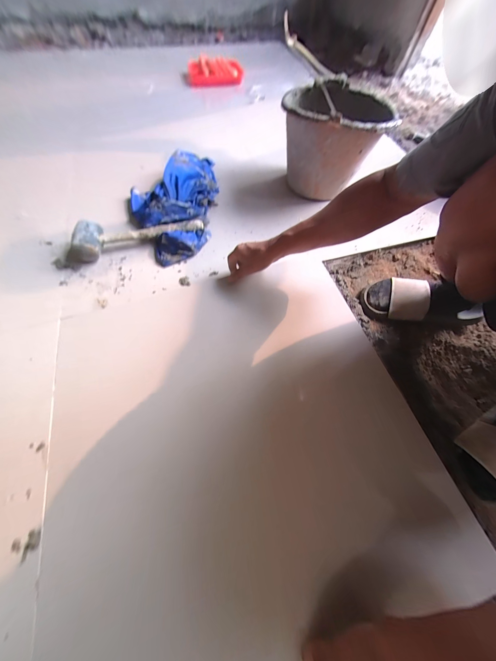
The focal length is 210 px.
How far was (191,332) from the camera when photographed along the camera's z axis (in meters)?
0.44

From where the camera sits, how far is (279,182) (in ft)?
2.20

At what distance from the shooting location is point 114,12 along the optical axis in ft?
4.53

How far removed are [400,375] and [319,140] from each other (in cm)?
57.4

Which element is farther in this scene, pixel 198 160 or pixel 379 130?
pixel 198 160

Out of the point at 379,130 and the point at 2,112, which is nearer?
the point at 379,130

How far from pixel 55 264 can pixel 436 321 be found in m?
0.93

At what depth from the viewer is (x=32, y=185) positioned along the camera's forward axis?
585 millimetres

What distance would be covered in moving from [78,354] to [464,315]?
82.8cm

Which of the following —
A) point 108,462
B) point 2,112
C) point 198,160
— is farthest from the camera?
point 2,112

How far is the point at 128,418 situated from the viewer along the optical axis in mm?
373

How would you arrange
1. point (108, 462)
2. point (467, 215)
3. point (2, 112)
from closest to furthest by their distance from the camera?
1. point (467, 215)
2. point (108, 462)
3. point (2, 112)

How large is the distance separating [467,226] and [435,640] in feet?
1.37

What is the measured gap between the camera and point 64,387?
374 mm

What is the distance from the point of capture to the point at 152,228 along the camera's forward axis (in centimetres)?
53.0

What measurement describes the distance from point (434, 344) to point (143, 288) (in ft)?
2.25

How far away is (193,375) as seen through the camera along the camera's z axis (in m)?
0.41

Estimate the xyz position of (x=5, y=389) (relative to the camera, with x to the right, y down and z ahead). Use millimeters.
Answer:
(-439, 107, 380)

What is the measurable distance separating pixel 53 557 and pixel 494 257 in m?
0.67

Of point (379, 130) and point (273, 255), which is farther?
point (379, 130)

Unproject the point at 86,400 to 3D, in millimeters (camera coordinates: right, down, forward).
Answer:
(-285, 124, 370)

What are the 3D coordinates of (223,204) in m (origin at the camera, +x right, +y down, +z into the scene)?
(-0.073, -0.376, 0.627)

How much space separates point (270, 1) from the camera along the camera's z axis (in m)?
1.24
